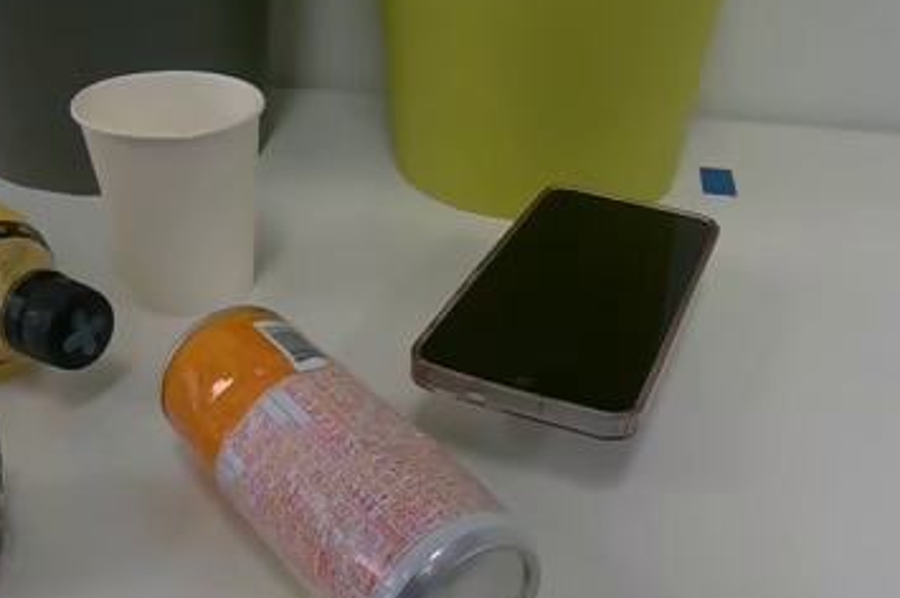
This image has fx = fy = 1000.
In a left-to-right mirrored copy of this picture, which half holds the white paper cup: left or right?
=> right
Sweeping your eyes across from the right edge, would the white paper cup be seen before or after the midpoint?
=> after
